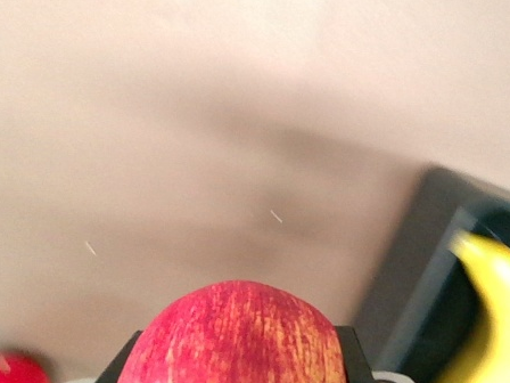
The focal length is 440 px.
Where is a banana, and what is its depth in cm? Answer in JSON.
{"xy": [498, 360], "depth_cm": 31.2}
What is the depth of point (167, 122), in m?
0.31
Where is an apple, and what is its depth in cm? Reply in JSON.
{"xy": [237, 366], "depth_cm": 10.2}
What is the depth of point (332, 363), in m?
0.12
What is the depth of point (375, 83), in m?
0.29
